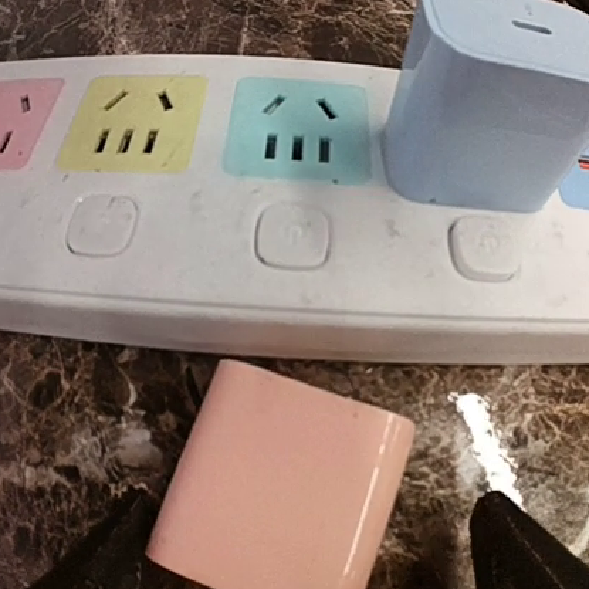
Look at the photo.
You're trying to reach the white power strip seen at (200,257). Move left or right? Pretty sure it's left.
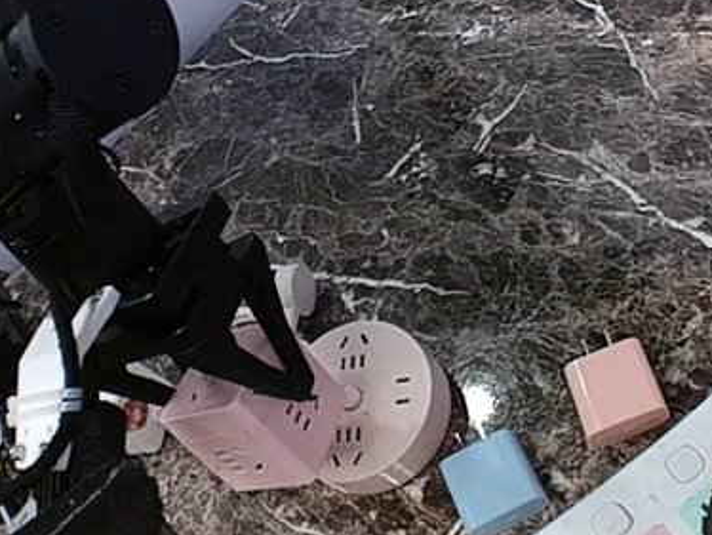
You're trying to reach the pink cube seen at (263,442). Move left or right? Pretty sure it's left.
